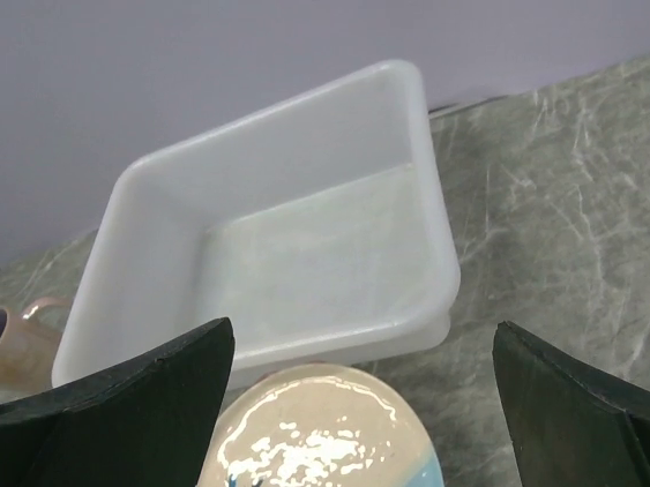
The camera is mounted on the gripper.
can u tell if the plate at (322, 464) is left or right of gripper
Answer:
The answer is left.
What's the approach distance from the fingertips to the plate at (322, 464)?
Answer:
Roughly 0.027 meters.
